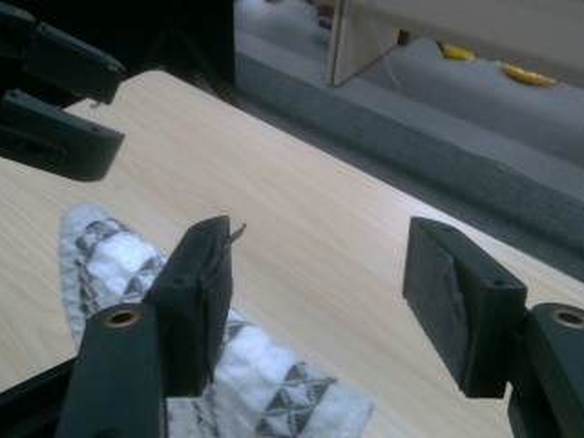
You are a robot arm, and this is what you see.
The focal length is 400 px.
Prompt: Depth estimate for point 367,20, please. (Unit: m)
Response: 1.72 meters

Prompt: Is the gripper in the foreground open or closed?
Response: The gripper in the foreground is open.

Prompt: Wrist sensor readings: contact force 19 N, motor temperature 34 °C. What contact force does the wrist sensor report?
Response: The reported contact force is 19 N.

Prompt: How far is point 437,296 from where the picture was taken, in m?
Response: 0.09 meters

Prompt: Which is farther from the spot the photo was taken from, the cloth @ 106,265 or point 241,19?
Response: Point 241,19

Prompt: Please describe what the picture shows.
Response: The picture shows dark gripper jaws above a light wood-grain table on which a white and grey patterned cloth lies, with another dark gripper-like device at the upper left and a grey area with some yellow items in the background.

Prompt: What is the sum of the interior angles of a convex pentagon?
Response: 540 degrees

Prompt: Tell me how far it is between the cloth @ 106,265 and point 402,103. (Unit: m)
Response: 1.78 meters

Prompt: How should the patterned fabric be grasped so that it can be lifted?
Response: Pinch a raised fold or an edge of the fabric gently and lift it slowly.

